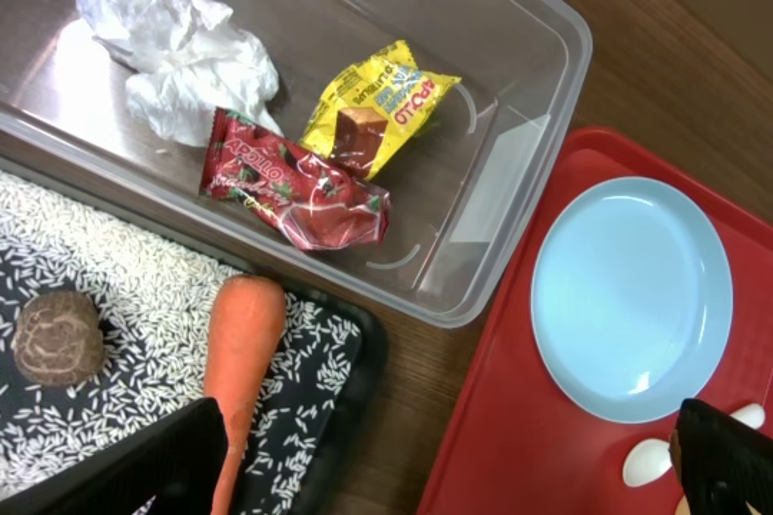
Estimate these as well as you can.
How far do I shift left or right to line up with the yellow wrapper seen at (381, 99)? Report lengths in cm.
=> For the yellow wrapper seen at (381, 99): 4.2 cm to the left.
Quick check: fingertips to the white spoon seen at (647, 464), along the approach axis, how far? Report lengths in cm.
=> Close to 18.0 cm.
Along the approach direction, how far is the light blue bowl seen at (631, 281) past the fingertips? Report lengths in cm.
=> 25.5 cm more.
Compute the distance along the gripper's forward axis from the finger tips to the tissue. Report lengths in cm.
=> 19.6 cm from the fingertips.
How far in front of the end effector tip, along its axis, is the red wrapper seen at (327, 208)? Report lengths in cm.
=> Looks like 17.6 cm.
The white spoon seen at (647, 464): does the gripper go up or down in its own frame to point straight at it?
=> In the gripper's own frame, the vertical direction toward the white spoon seen at (647, 464) is down.
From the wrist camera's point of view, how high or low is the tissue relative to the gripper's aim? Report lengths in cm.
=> It's 5.8 cm up.
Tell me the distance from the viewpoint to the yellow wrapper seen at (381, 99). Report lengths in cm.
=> Approximately 27.5 cm.
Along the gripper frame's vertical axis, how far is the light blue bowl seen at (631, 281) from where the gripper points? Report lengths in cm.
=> The gripper's vertical error to the light blue bowl seen at (631, 281), expressed in its own frame, is 10.7 cm down.
